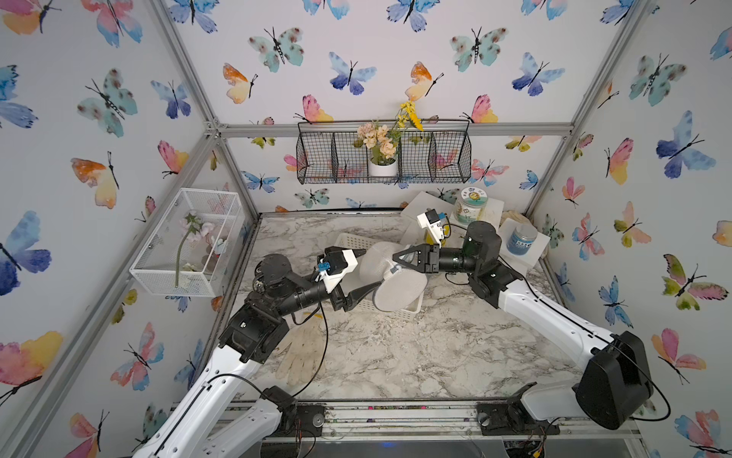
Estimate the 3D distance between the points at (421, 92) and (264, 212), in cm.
81.5
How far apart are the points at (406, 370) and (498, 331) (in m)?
0.324
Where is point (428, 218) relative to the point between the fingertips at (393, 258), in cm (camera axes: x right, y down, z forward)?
8.0, -9.1, -0.9
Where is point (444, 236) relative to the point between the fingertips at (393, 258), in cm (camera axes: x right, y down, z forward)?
11.8, -5.1, 0.0
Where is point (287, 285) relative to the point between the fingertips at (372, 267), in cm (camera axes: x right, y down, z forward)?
-13.5, 1.8, -12.1
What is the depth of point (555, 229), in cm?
109.6
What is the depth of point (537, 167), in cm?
109.4
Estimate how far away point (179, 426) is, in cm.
39.7
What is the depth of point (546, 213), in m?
1.162
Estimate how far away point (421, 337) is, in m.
0.901
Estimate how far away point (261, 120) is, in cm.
95.8
